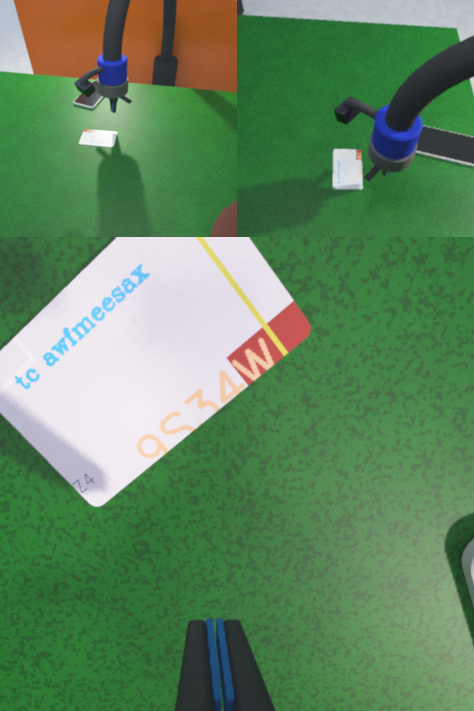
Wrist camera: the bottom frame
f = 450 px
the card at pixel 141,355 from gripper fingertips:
8 centimetres
